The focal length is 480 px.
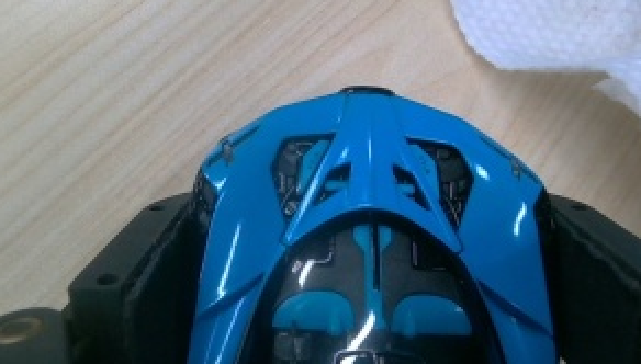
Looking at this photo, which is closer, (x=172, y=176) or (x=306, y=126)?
(x=306, y=126)

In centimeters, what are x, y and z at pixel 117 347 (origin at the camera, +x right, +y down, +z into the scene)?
(-2.7, 2.2, 6.3)

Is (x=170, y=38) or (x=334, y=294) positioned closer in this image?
(x=334, y=294)

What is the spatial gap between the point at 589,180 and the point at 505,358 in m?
0.07

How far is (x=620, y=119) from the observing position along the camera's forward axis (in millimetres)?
122

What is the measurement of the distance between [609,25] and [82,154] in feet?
0.47

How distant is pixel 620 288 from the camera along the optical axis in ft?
0.22

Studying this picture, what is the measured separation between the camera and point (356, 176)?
0.08 m

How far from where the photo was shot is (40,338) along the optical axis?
6.0cm

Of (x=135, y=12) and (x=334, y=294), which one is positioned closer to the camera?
(x=334, y=294)

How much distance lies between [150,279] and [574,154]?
0.10 m

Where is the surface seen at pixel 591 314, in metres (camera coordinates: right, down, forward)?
(0.042, 0.021, 0.074)

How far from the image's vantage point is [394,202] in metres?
0.08

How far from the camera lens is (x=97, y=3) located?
129mm

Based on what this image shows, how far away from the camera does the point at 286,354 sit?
6.7cm

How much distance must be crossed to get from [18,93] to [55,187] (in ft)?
0.09

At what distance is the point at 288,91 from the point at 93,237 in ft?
0.19

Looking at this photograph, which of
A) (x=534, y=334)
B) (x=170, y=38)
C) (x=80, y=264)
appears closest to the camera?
(x=534, y=334)

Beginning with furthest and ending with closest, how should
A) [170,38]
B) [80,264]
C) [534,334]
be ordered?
1. [170,38]
2. [80,264]
3. [534,334]

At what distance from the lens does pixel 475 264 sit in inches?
2.87

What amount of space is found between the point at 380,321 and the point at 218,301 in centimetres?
2.4

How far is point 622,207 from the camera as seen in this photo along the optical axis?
0.374ft

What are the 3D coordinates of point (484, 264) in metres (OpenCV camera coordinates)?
(0.025, 0.013, 0.073)
